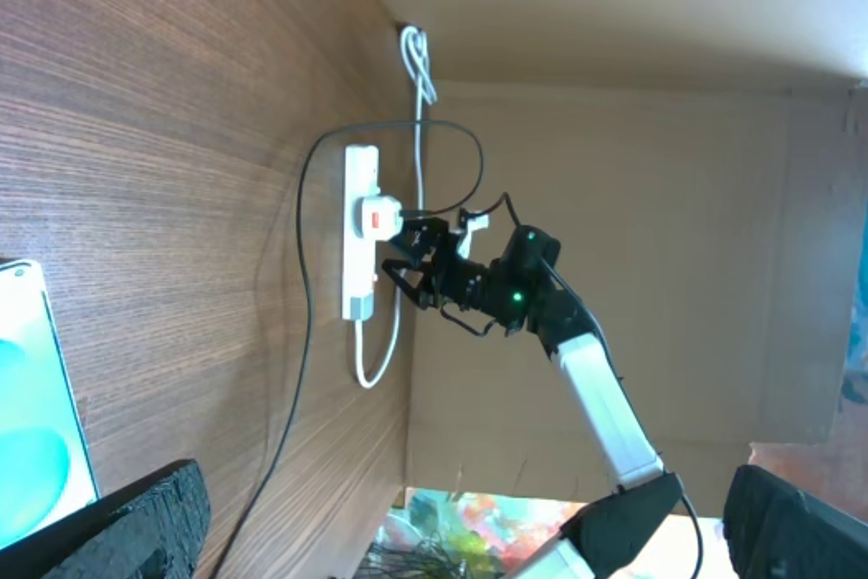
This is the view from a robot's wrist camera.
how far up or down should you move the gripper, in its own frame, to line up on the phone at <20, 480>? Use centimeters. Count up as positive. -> -10.0
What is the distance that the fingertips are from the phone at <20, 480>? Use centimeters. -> 24.4
